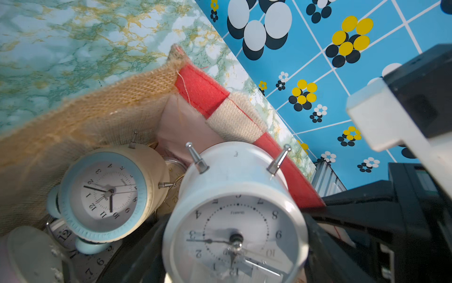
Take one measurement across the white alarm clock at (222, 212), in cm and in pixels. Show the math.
Real span ~ 6.6 cm
Endpoints: (172, 212), (300, 212)
Span in pixels = 300 - 172 = 128 px
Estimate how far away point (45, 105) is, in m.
0.239
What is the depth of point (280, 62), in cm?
47.2
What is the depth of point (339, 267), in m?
0.061
